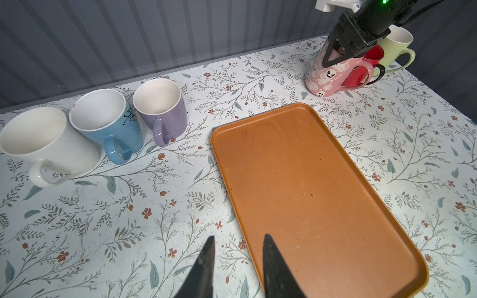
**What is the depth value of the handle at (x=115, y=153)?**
Approx. 25.6 centimeters

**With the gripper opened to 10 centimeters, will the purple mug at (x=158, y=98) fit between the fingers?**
Yep

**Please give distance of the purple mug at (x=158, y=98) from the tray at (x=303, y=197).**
Approx. 35.0 centimeters

